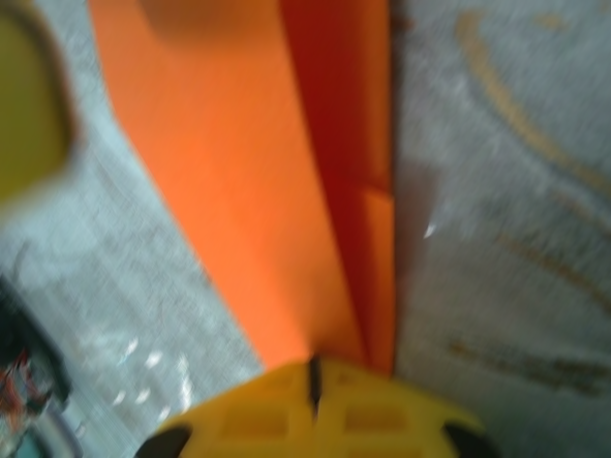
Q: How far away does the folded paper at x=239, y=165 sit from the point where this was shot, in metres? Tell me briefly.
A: Looks like 0.078m.
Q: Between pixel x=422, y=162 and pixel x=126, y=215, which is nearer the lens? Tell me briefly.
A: Should be pixel x=422, y=162.
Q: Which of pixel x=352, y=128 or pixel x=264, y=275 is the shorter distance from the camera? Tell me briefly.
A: That would be pixel x=352, y=128.
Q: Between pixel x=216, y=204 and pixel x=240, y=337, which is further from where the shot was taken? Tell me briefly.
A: I think pixel x=240, y=337.
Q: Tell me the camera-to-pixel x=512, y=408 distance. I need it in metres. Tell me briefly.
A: Estimated at 0.064m.
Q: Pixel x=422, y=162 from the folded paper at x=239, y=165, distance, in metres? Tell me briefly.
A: Around 0.035m.
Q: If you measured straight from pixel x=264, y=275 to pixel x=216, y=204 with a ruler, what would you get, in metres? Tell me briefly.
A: Roughly 0.020m in a straight line.
